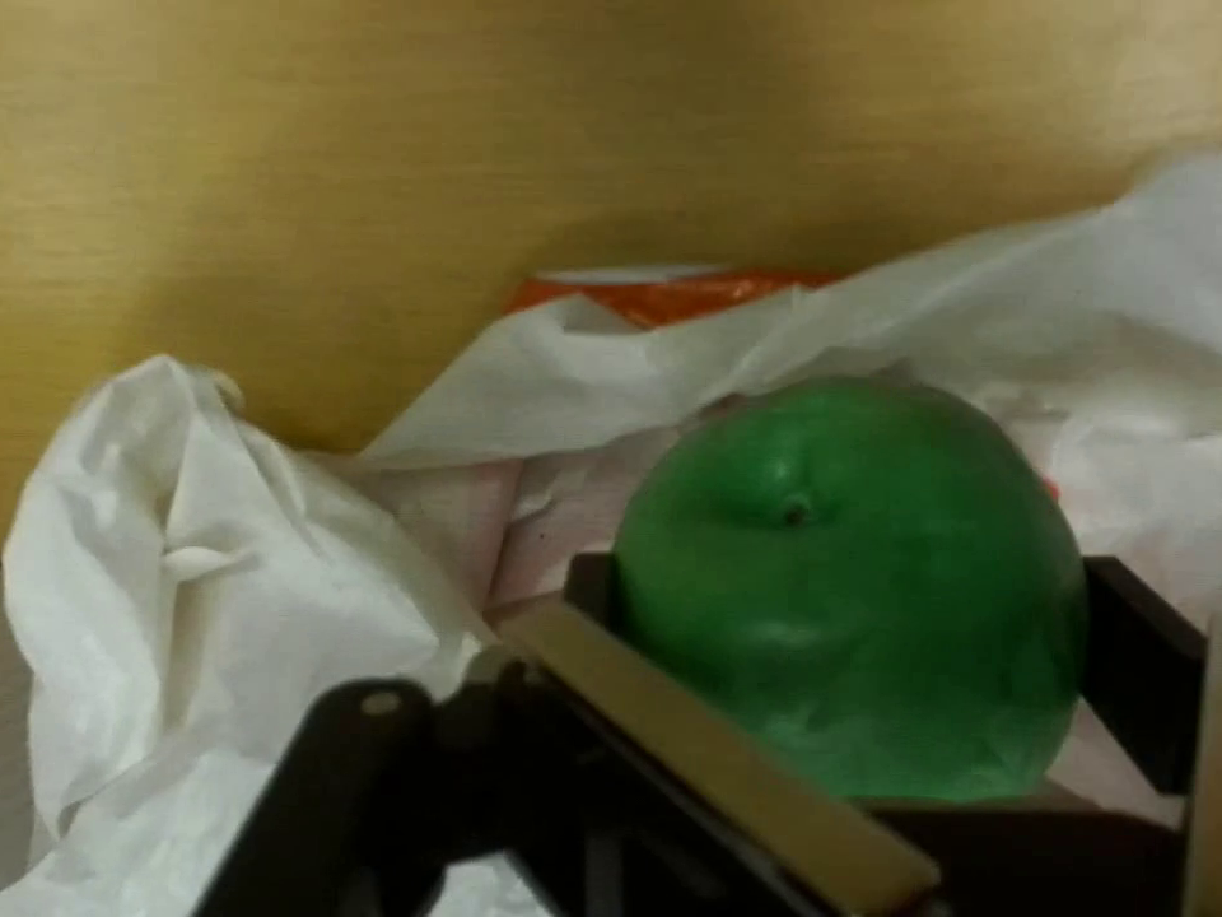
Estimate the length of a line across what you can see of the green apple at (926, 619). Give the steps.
Physical size ≈ 7.4 cm
Edge pixels: (685, 436), (1067, 727)
Apparent size = √((1067 − 685)² + (727 − 436)²) = 480 px
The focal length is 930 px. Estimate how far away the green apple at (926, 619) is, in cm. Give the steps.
Distance from the camera = focal length × physical size / apparent size = 930 × 7.4 / 480 = 14.3 cm
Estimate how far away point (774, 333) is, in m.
0.209
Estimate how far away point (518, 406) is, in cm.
23.2
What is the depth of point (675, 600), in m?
0.135
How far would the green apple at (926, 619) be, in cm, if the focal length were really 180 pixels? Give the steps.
Distance from the camera = focal length × physical size / apparent size = 180 × 7.4 / 480 = 2.8 cm
